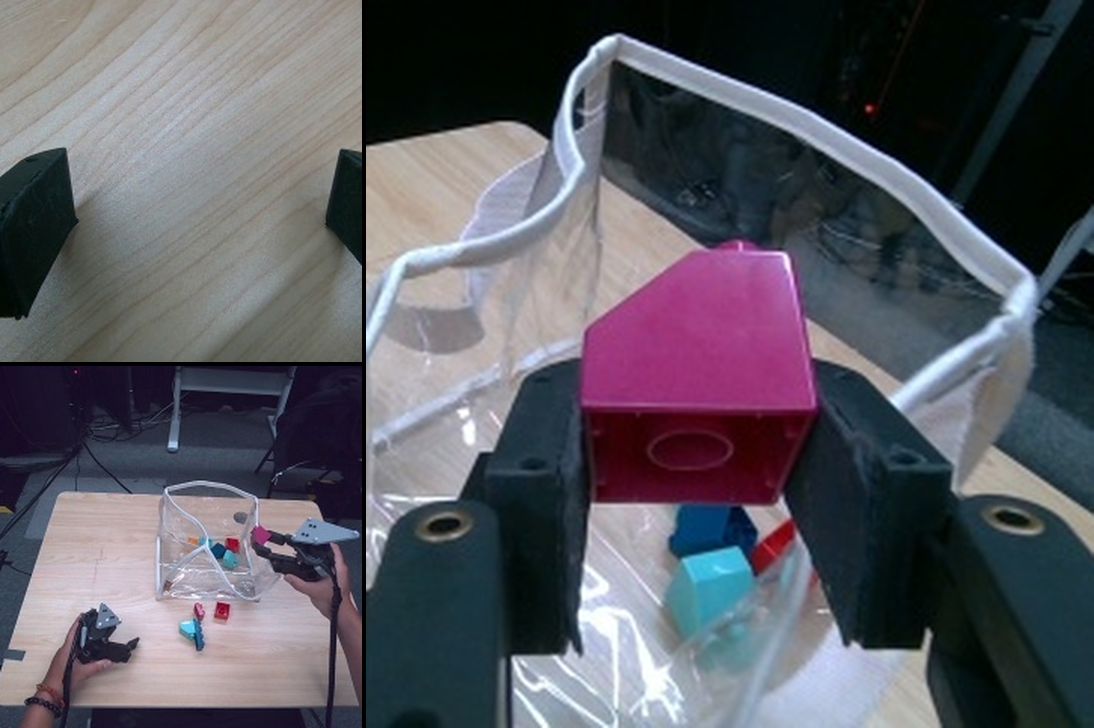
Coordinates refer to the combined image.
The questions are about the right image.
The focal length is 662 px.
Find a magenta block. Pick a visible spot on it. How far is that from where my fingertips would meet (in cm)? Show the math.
Where the fingertips would meet: at (686, 403), depth ≈ 11.2 cm
Magenta block: at (697, 377), depth ≈ 8.0 cm
Ahead = object depth - fingertip depth = 8.0 - 11.2 = -3.2 cm
Right of the fingertips ≈ -0.1 cm
Down from the fingertips ≈ -0.5 cm
Straight-line distance = sqrt(ahead^2 + right^2 + down^2) = sqrt((-3.2)^2 + (-0.1)^2 + (-0.5)^2) = 3.2 cm
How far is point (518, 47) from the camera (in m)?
1.288
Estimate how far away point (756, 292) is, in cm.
8.5
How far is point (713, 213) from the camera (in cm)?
32.6
